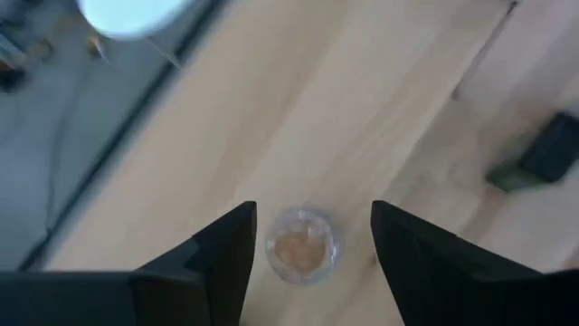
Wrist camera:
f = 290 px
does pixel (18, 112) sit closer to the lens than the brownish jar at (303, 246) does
nope
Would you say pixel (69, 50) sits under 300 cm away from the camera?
yep
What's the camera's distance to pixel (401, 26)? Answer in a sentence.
In this image, the depth of pixel (401, 26) is roughly 21.2 cm.
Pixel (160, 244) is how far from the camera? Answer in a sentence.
From the viewpoint of this photo, pixel (160, 244) is 22.9 cm away.
